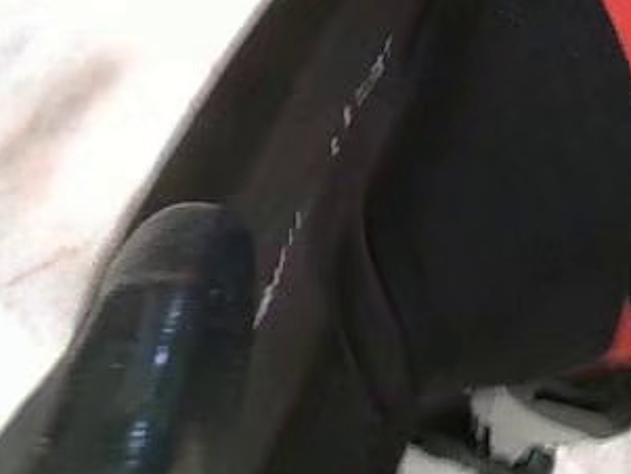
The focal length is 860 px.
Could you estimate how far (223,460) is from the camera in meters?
0.076

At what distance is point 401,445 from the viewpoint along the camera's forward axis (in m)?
0.232

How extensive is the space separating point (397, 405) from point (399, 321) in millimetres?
24

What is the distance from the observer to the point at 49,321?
2.556 ft

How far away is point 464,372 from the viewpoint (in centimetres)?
21.8

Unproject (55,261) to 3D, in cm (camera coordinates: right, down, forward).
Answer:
(-23.8, 2.1, 80.3)

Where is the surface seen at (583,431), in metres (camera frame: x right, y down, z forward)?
(0.159, 0.115, 0.504)

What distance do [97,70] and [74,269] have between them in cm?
22.4

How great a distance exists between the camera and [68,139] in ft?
2.810

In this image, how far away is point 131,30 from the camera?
92.4cm

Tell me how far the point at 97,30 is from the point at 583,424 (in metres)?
0.661

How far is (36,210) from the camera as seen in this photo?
819 mm

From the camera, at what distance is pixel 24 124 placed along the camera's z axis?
85.3 centimetres

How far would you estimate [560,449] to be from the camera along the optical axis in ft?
2.709

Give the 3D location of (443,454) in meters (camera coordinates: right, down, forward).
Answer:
(0.117, 0.196, 0.781)
